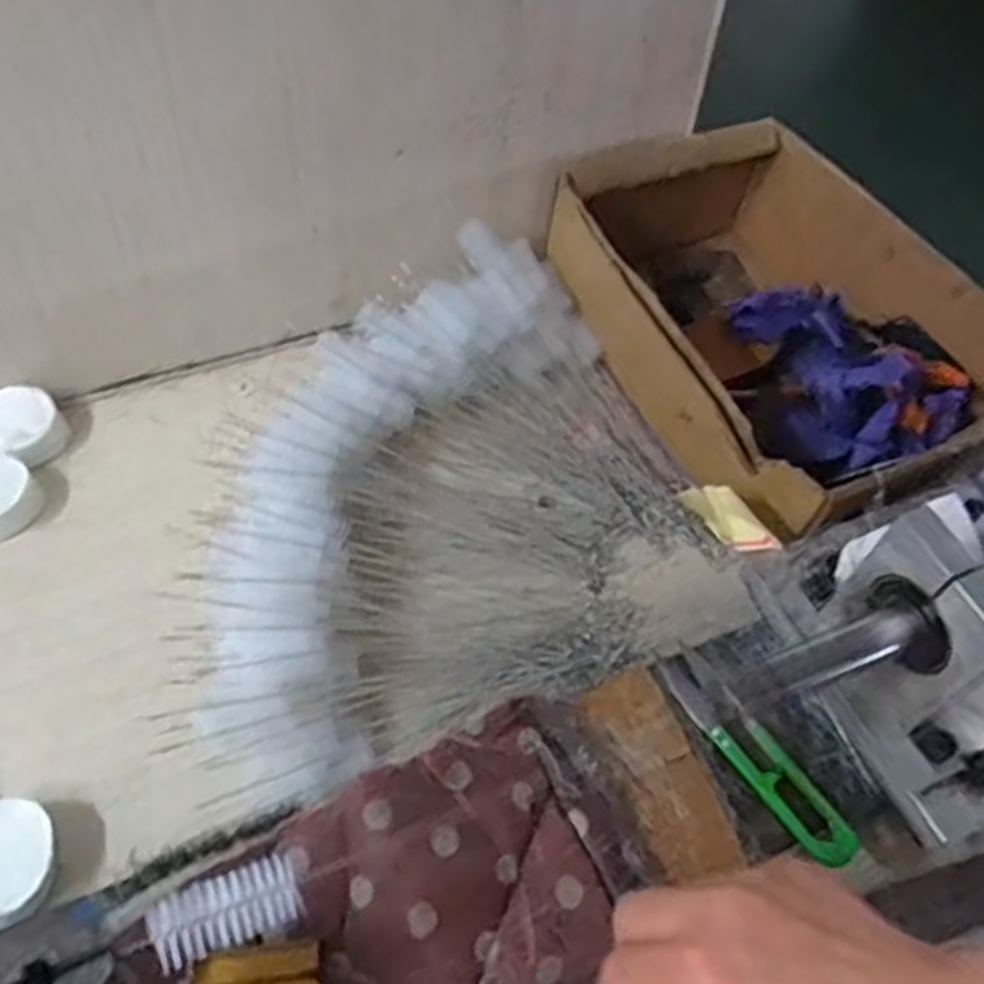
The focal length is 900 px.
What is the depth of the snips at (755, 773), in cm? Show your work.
Edges: (669, 657), (848, 864)
Actual span ≈ 12.6 cm
Span in the image = √((848 − 669)² + (864 − 657)²) = 274 px
Distance = focal length × actual span ÷ span in the image = 900 × 12.6 ÷ 274 = 41.4 cm
